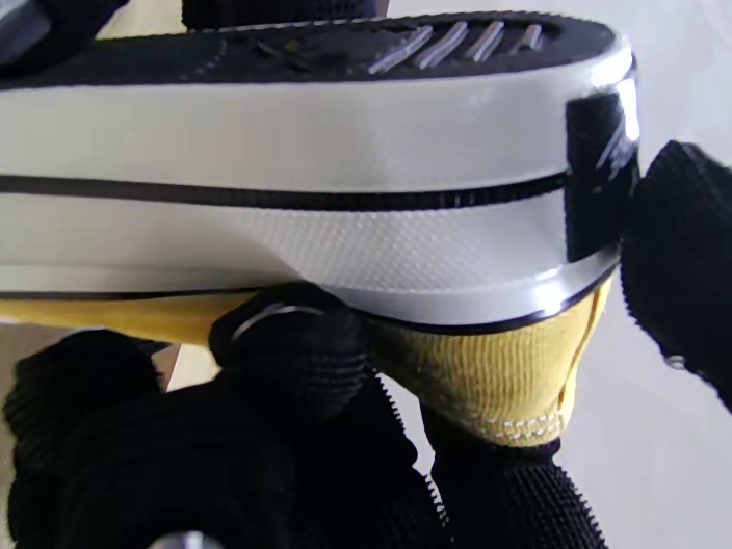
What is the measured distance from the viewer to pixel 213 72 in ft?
0.266

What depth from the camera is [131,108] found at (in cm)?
8.1

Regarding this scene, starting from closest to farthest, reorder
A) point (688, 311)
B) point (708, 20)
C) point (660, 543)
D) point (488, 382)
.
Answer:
point (688, 311) → point (488, 382) → point (660, 543) → point (708, 20)

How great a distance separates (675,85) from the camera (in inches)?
25.46

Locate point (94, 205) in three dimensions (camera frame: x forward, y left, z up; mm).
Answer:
(87, 41, 10)

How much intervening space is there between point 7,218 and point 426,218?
6.6cm

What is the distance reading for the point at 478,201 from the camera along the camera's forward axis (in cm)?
8.0

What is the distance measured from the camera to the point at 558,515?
0.338 feet

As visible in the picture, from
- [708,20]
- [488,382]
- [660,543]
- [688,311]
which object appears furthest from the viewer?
[708,20]

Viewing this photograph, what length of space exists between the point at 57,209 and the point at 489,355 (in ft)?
0.238

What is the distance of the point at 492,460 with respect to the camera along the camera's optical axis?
110mm

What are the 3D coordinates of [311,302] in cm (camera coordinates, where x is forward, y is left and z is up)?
(8.5, 0.8, -0.4)

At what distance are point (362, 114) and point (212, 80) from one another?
0.071 feet

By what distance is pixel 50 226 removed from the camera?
3.54 inches

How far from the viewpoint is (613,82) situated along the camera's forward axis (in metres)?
0.076

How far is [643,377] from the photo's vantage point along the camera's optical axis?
1.668 feet

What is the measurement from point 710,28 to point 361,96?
77.8 centimetres

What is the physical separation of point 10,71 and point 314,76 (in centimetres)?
4.7

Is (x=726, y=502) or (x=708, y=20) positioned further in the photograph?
(x=708, y=20)

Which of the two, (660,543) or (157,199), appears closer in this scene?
(157,199)

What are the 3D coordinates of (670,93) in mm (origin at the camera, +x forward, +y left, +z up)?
(643, -342, 203)

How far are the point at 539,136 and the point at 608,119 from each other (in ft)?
0.033

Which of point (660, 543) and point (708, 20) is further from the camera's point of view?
point (708, 20)
